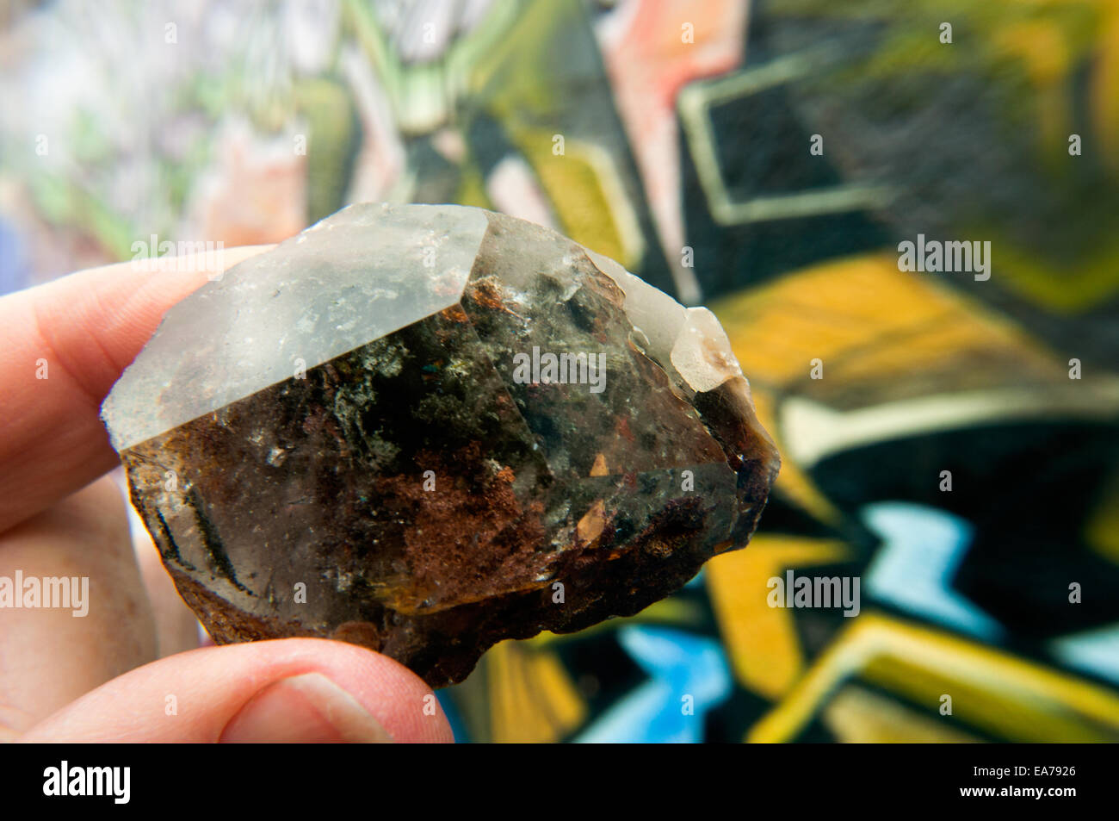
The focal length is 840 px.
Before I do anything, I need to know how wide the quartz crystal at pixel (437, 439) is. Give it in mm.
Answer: Approximately 56 millimetres.
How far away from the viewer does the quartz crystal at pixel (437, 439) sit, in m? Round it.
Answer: Approximately 0.07 metres.
